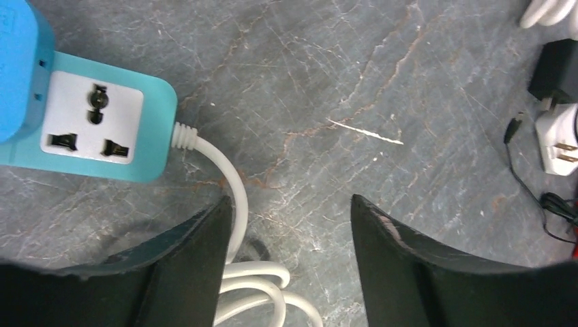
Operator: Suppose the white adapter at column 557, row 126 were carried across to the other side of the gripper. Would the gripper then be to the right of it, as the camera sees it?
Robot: Yes.
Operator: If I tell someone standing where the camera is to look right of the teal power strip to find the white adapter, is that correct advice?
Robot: Yes.
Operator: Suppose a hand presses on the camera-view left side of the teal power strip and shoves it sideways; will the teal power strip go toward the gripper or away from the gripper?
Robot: Toward the gripper.
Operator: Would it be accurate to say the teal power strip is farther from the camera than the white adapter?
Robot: No.
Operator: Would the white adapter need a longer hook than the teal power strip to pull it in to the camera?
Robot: Yes.
